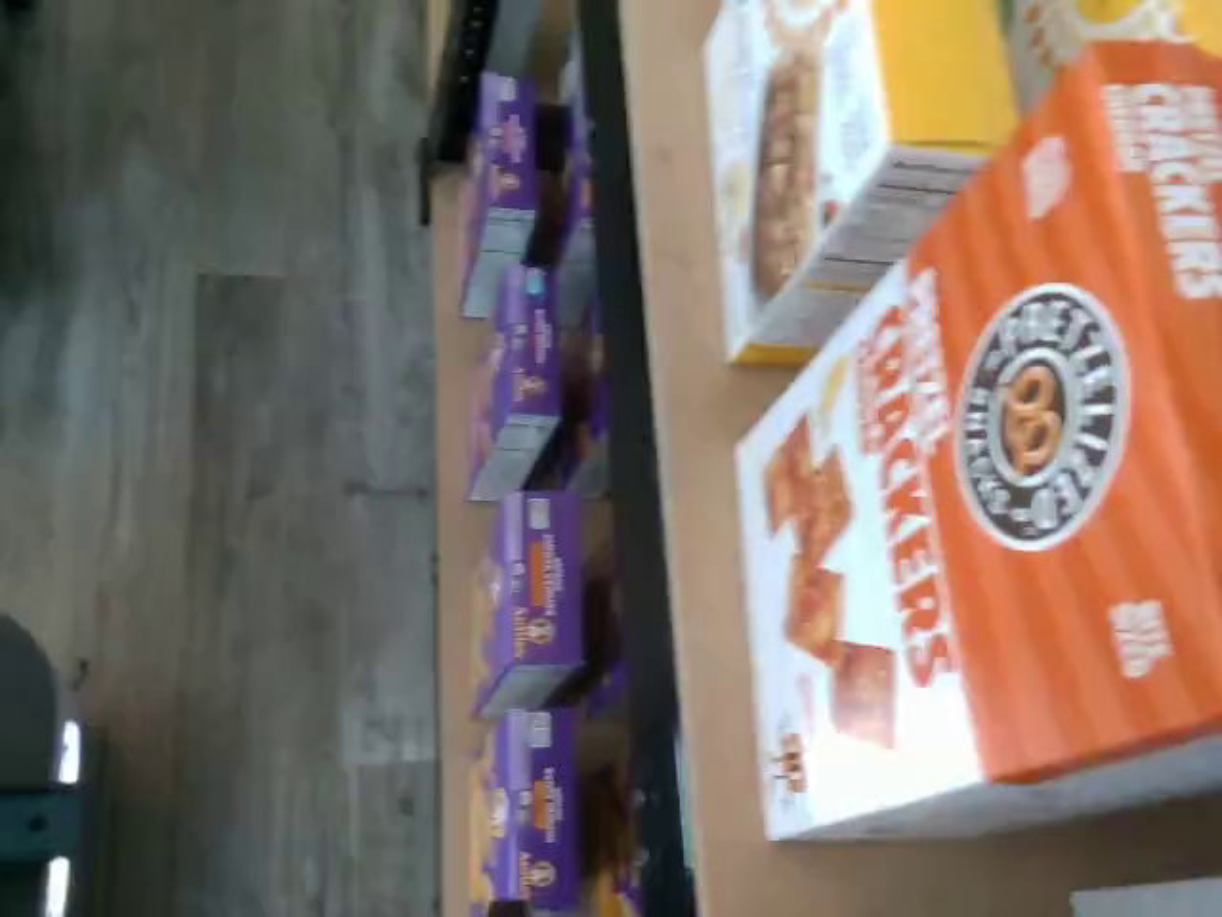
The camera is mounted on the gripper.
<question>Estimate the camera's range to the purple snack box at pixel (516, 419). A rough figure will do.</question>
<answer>37 in</answer>
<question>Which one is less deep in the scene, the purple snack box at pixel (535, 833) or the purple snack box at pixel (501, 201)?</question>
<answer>the purple snack box at pixel (535, 833)</answer>
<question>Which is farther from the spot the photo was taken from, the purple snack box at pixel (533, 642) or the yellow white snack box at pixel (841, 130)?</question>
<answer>the purple snack box</answer>
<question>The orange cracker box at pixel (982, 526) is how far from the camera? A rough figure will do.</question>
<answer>10 in</answer>
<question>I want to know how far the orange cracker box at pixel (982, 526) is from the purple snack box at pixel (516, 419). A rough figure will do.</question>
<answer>27 in</answer>
